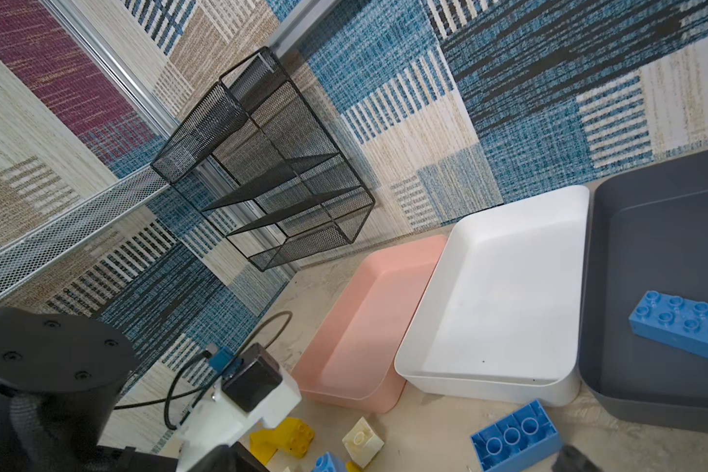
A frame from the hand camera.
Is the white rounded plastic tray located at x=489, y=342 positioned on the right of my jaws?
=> Yep.
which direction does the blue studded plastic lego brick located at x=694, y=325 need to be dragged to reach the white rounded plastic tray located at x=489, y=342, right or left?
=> Left.
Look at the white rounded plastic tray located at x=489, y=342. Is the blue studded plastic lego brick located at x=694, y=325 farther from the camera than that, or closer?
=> Closer.
